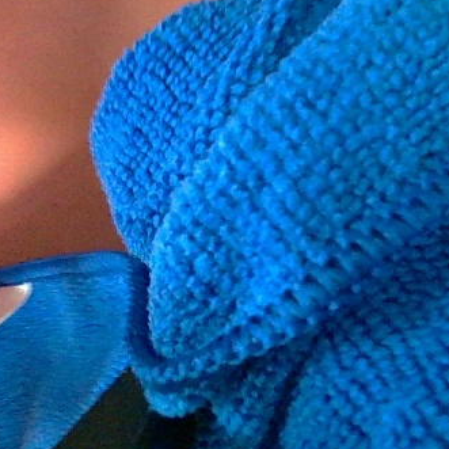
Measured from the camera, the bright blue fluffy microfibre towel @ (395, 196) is 6 centimeters away.
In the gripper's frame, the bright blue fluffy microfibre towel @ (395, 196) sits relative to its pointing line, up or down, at 4 centimeters up.
